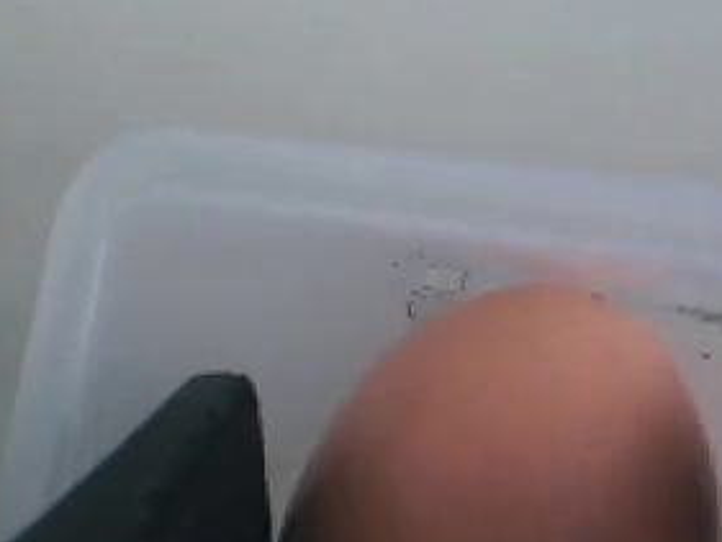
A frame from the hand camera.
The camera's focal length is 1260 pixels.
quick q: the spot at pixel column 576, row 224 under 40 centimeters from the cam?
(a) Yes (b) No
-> a
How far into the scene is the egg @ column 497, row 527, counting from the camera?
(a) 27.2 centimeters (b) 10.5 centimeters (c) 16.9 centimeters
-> b
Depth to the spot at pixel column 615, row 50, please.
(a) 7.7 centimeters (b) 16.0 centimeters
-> b
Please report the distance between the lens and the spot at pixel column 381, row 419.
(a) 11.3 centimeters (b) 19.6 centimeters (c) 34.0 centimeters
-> a
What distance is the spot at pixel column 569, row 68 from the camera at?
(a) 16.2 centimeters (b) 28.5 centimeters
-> a
